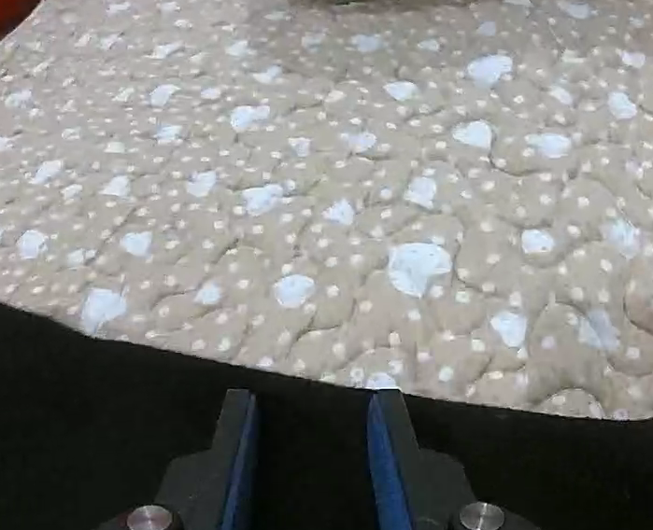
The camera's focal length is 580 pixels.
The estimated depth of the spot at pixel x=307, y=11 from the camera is 27 cm.
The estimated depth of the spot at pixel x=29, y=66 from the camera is 31 cm.
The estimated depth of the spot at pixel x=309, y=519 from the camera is 11 cm.
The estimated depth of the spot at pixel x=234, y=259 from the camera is 17 cm.
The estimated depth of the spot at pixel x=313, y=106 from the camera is 22 cm.
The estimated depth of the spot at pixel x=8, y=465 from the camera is 13 cm.
